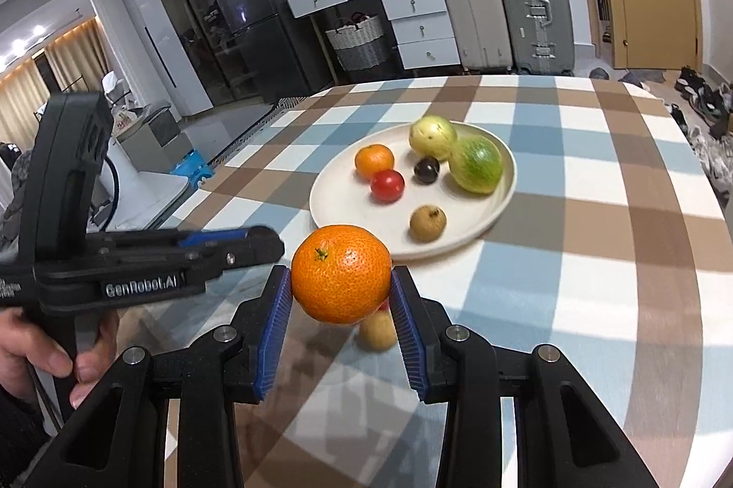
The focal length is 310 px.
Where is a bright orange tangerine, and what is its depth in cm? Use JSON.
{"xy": [341, 274], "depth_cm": 11.0}
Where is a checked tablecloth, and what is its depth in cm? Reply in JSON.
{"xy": [580, 254], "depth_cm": 18.3}
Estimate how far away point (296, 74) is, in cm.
211.6
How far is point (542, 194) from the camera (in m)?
0.24
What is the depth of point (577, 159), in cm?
25.5
